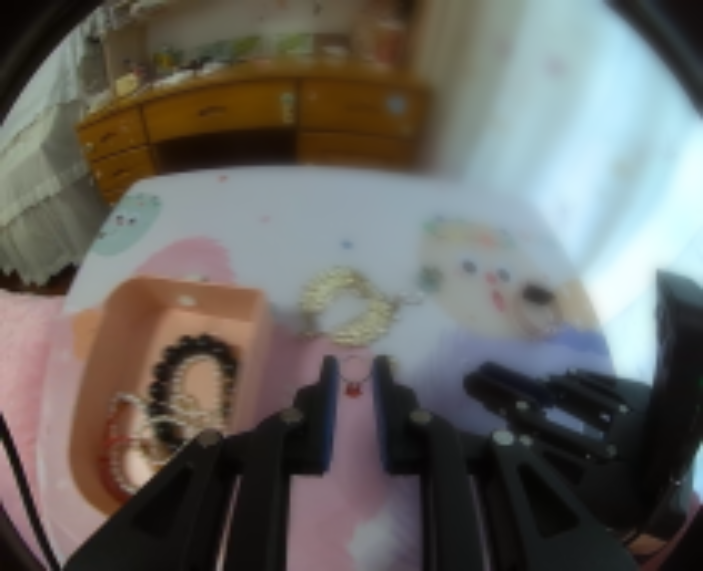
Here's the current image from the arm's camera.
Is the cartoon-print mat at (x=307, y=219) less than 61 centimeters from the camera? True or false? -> True
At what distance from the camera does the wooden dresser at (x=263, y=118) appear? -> 58.5 centimeters
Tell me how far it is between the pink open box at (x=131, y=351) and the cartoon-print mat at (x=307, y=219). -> 21.0 centimeters
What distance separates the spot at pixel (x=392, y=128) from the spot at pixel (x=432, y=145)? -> 12.0 centimeters
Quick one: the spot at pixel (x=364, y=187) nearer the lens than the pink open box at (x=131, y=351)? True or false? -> False
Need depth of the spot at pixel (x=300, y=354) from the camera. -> 19.3 centimeters
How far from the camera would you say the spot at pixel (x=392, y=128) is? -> 63.1 centimeters
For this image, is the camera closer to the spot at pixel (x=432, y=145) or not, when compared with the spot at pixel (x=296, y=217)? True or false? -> False
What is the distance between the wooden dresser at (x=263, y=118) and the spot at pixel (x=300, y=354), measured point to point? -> 68.4 centimeters
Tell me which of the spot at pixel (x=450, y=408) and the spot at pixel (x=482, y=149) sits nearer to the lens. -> The spot at pixel (x=450, y=408)
